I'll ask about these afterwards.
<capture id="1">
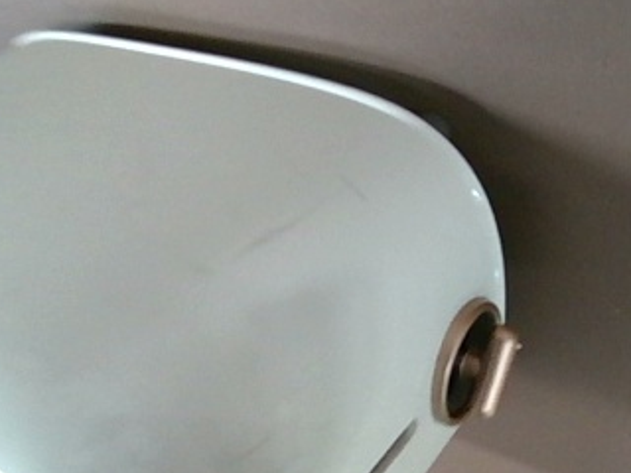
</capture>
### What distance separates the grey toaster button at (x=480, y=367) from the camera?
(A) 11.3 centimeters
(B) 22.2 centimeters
(B) 22.2 centimeters

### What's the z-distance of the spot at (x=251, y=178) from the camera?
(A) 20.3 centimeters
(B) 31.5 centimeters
(A) 20.3 centimeters

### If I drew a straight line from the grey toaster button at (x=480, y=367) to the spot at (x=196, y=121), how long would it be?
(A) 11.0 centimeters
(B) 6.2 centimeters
(A) 11.0 centimeters

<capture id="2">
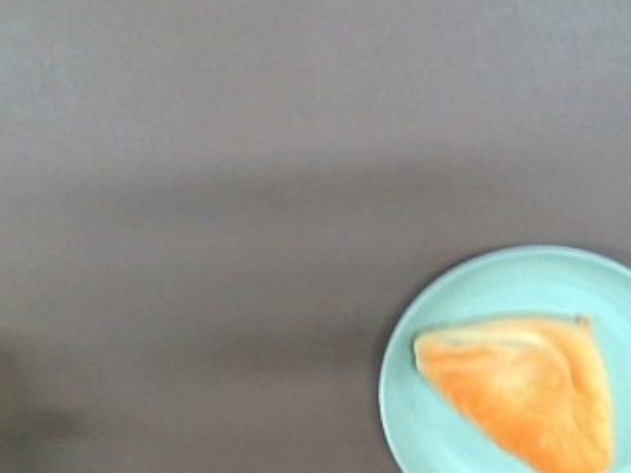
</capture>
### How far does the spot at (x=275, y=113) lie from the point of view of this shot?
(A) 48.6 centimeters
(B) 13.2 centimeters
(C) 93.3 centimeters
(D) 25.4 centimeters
(A) 48.6 centimeters

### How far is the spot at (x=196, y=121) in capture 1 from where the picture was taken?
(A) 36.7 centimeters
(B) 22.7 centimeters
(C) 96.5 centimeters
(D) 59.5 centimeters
(B) 22.7 centimeters

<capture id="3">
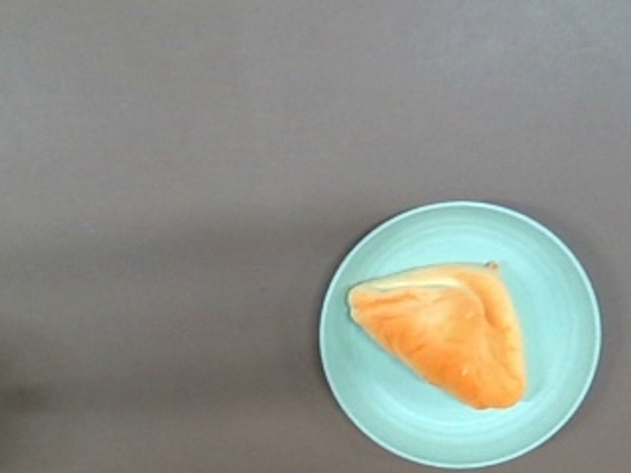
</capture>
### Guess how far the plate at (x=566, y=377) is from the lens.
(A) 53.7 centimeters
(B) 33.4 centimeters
(A) 53.7 centimeters

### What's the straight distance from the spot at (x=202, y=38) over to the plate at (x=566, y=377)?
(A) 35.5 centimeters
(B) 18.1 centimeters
(A) 35.5 centimeters

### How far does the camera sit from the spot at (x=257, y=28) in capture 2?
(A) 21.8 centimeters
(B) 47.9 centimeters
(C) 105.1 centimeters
(B) 47.9 centimeters

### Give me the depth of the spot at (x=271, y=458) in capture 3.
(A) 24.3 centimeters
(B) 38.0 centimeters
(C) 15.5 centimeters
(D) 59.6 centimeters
(D) 59.6 centimeters

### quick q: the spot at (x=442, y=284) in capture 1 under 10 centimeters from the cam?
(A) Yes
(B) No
(B) No

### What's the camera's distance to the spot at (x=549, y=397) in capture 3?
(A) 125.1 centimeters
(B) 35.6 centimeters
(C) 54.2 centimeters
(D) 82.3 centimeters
(C) 54.2 centimeters

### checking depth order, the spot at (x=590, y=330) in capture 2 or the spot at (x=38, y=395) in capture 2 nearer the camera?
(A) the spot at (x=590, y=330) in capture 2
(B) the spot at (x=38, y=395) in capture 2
(A) the spot at (x=590, y=330) in capture 2

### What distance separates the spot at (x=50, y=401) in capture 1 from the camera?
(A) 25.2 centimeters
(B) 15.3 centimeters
(B) 15.3 centimeters

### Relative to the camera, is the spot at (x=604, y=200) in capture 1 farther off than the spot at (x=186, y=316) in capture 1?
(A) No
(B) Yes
(B) Yes

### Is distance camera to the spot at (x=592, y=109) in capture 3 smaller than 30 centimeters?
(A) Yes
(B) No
(B) No

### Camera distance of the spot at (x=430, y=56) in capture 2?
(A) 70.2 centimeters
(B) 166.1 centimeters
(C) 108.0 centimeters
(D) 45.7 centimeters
(D) 45.7 centimeters

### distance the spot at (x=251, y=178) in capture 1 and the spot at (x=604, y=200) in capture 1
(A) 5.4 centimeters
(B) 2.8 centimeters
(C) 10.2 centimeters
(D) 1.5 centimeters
(C) 10.2 centimeters

